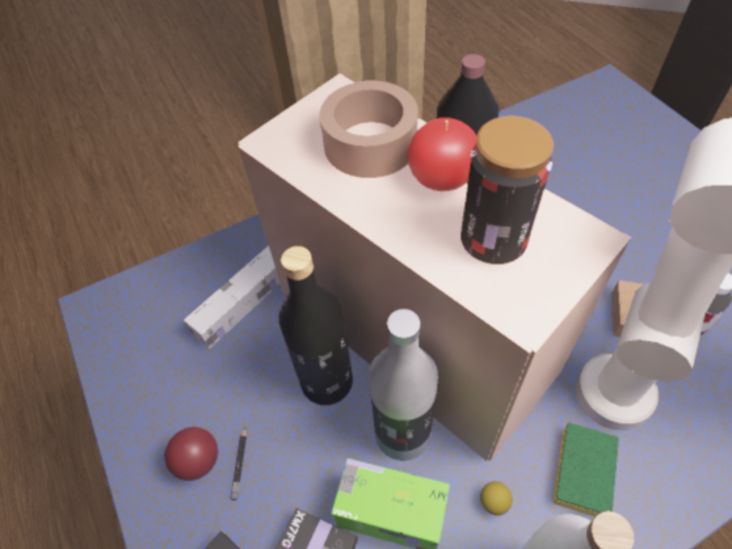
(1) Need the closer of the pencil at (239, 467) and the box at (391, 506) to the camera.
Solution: box
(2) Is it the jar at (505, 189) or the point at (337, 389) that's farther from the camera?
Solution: point at (337, 389)
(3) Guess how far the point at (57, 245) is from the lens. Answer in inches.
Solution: 87.7
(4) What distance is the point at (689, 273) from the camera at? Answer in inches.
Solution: 20.7
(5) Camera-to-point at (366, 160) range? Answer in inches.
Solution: 24.0
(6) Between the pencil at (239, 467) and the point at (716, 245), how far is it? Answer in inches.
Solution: 24.0
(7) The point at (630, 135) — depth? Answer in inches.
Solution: 43.2
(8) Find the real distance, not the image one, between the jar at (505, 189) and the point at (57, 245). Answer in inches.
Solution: 86.2
